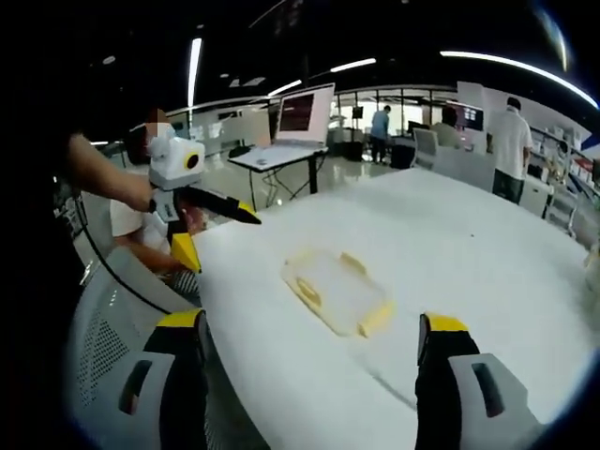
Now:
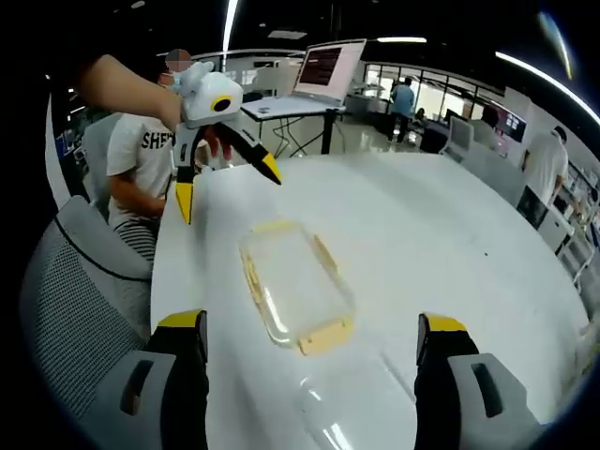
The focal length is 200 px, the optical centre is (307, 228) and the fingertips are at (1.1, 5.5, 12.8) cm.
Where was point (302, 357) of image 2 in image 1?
[364, 340]
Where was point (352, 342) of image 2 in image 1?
[396, 322]
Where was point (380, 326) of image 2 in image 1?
[411, 306]
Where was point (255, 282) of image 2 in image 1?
[312, 294]
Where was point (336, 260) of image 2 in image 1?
[364, 265]
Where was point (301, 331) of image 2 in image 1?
[357, 323]
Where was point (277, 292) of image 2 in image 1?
[330, 298]
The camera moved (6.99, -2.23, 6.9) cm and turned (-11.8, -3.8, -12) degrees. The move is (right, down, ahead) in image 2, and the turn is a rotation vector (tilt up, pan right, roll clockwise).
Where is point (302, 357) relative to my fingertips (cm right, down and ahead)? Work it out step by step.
Same point in image 1: (364, 340)
Lens distortion: significant, but it mostly cancels in the depth
Without the rotation = (364, 340) rotated by (11.8, 3.8, 12) degrees = (354, 302)
Parallax in y = 302 - 357 = -55 px
Pixels from centre = 302 - 228 = 74 px
Depth = (focal length * move down - pixels from centre * move ahead) / parallax = (200 * (-2.23) - 74 * 6.9) / (-55) = (-446 - 510.6) / (-55) = -956.6 / (-55) = 17.4 cm
Right of the camera ~ -0.5 cm
Down from the camera ~ 13.3 cm
Offset = (right, down, depth) - fingertips = (-0.5, 13.3, 17.4) - (1.1, 5.5, 12.8) = (-1.6, 7.8, 4.6) cm
Between the fingers? no
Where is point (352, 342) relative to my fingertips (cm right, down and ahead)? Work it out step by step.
Same point in image 1: (396, 322)
Lens distortion: significant, but it mostly cancels in the depth
Without the rotation = (396, 322) rotated by (11.8, 3.8, 12) degrees = (388, 294)
Parallax in y = 294 - 342 = -48 px
Pixels from centre = 294 - 228 = 66 px
Depth = (focal length * move down - pixels from centre * move ahead) / parallax = (200 * (-2.23) - 66 * 6.9) / (-48) = (-446 - 455.4) / (-48) = -901.4 / (-48) = 18.8 cm
Right of the camera ~ 5.0 cm
Down from the camera ~ 12.5 cm
Offset = (right, down, depth) - fingertips = (5.0, 12.5, 18.8) - (1.1, 5.5, 12.8) = (3.9, 7.0, 6.0) cm
Between the fingers? no
